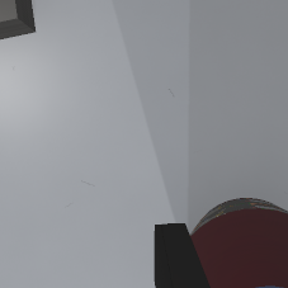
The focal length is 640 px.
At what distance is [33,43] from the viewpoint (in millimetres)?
332

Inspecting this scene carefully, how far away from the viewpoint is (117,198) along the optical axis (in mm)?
322

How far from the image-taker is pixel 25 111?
0.330m

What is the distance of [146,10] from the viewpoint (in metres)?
0.325
